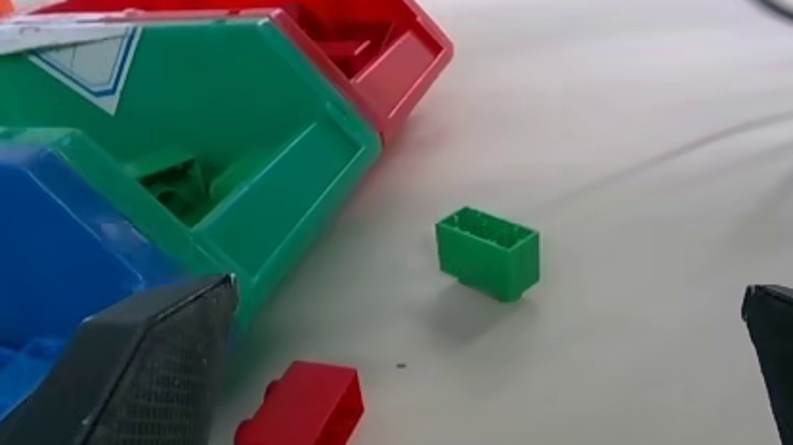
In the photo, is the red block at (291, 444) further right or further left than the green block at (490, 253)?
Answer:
left
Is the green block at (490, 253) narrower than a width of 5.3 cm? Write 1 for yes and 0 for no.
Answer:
1
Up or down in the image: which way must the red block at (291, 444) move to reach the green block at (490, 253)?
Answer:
up
